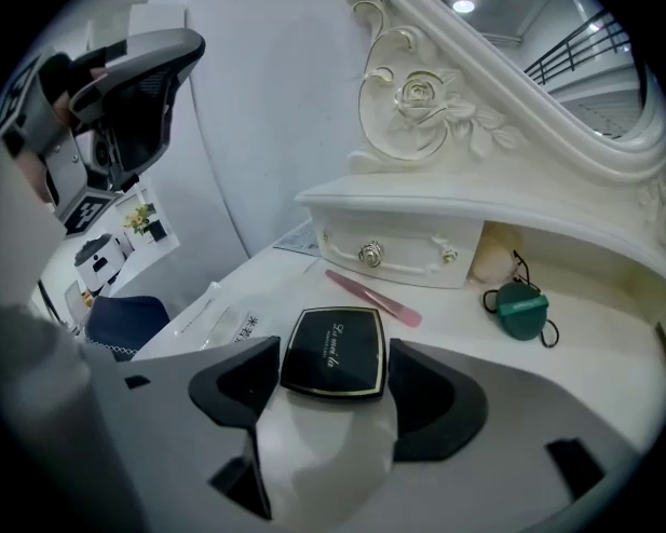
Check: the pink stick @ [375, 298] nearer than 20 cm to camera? Yes
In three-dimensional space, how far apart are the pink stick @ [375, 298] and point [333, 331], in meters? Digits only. 0.063
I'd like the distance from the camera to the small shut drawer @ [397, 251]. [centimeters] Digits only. 14.4
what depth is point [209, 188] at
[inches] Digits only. 20.5
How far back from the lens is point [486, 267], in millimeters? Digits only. 125
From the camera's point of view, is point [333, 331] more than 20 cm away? No
